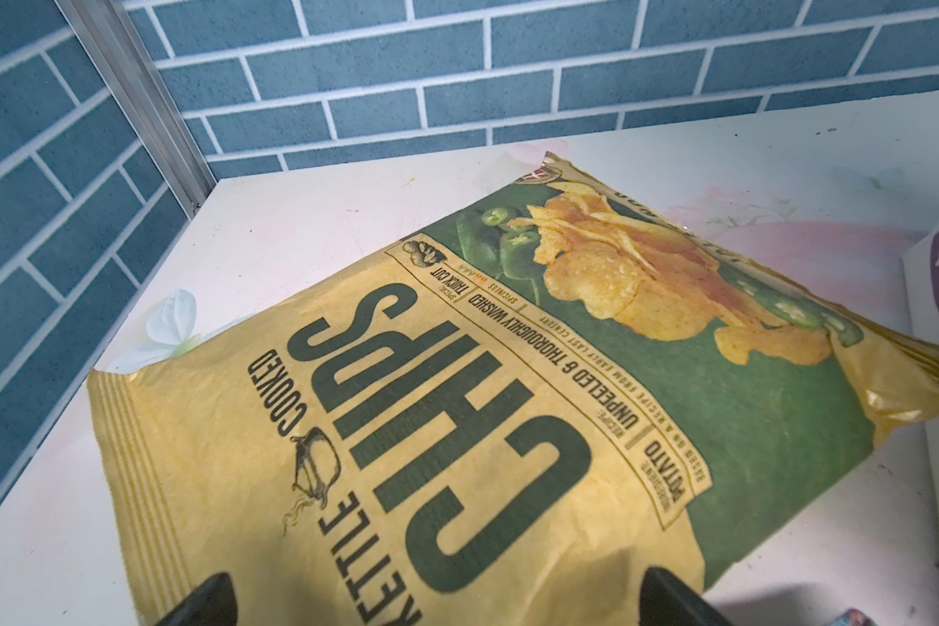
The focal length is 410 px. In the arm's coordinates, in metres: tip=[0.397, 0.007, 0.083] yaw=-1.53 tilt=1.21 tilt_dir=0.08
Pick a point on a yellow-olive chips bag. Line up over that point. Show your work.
Yellow-olive chips bag: pixel (498, 425)
Spot straight below the gripper: (432, 586)
Error right in the image ≈ 0.020 m
Error up in the image ≈ 0.040 m
Image right, in the arm's axes = (cos(yaw), sin(yaw)) = (cos(-1.53), sin(-1.53)) = (0.041, -0.999)
Image up, in the arm's axes = (-sin(yaw), cos(yaw)) = (0.999, 0.041)
Move = error right × image right + error up × image up = 0.020 × (0.041, -0.999) + 0.040 × (0.999, 0.041) = (0.041, -0.018) m
New position = tip + move = (0.397, 0.007) + (0.041, -0.018) = (0.438, -0.011) m
Length of the move = √(0.041² + (-0.018)²) = 0.045 m
Lined up already (within 0.02 m)? 0.045 ≥ 0.02, so no
